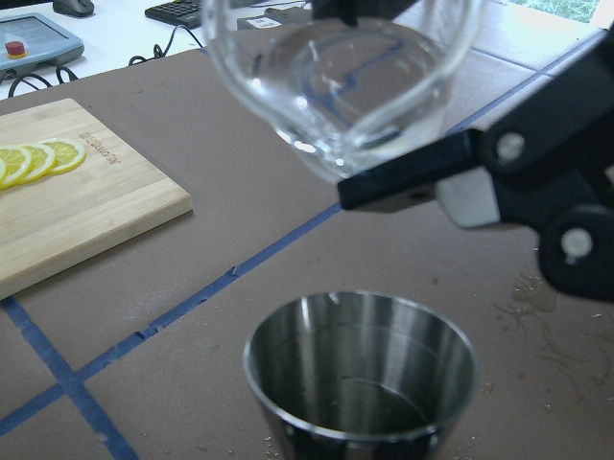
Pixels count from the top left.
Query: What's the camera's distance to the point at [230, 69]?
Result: I'd estimate 0.160 m.
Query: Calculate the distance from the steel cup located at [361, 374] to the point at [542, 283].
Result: They're about 0.239 m apart.
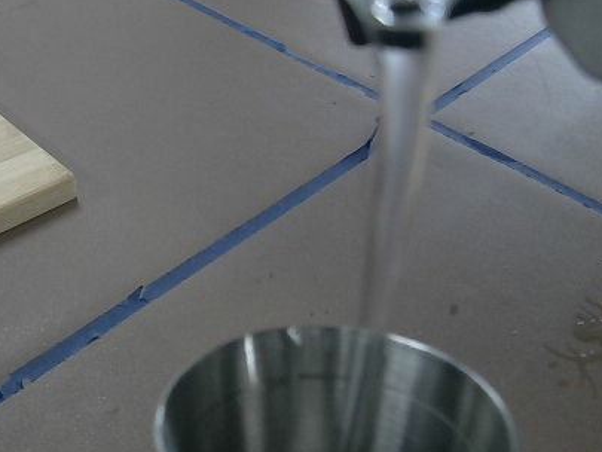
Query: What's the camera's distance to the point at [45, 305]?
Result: I'd estimate 0.336 m.
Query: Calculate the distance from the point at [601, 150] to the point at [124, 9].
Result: They're about 0.398 m apart.
